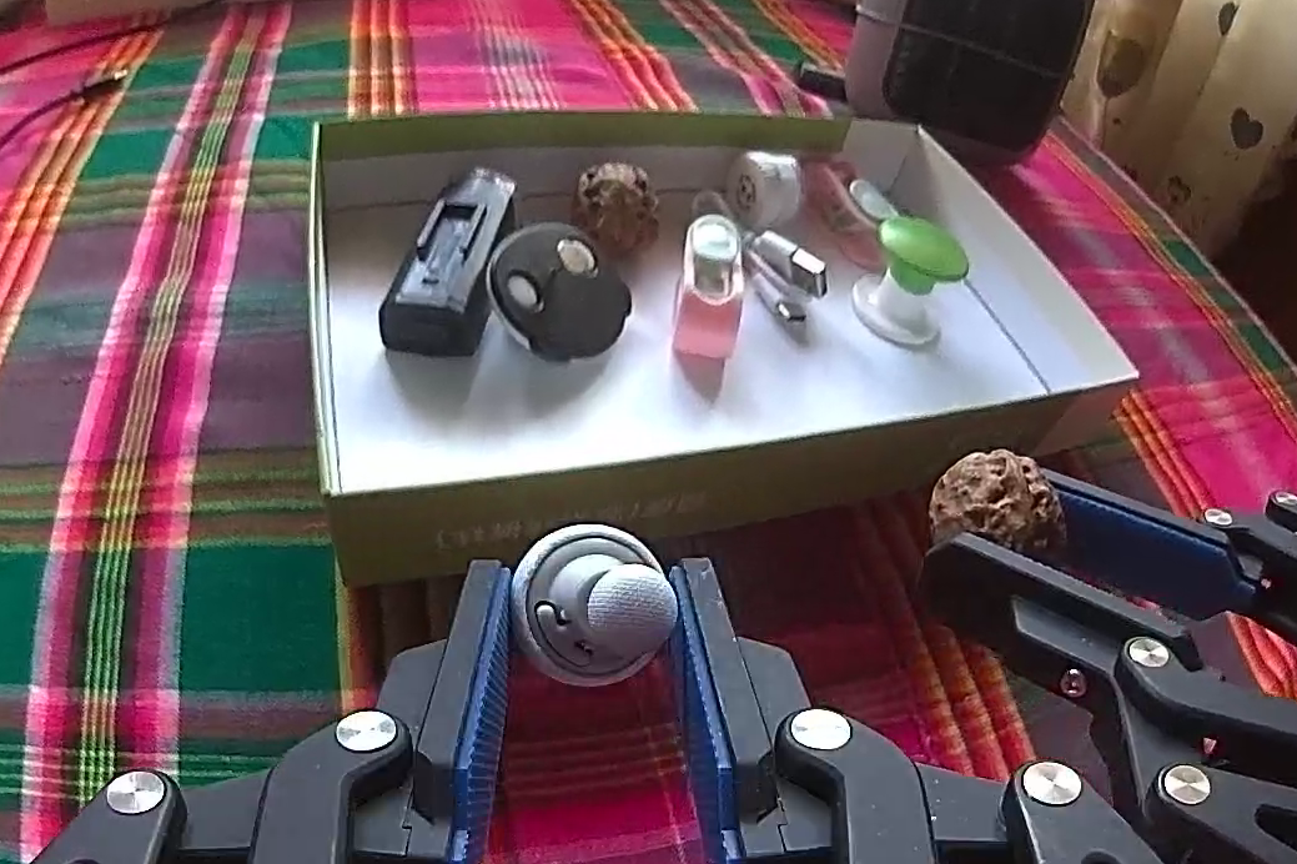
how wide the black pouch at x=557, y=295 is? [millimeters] Around 42 mm.
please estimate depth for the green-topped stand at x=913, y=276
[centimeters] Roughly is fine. Around 24 cm.
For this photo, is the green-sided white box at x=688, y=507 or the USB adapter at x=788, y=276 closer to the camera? The green-sided white box.
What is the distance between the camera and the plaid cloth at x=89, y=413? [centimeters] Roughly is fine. Around 18 cm.
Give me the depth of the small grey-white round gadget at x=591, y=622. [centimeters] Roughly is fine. Around 10 cm.
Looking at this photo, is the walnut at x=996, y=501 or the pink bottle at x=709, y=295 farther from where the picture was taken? The pink bottle.
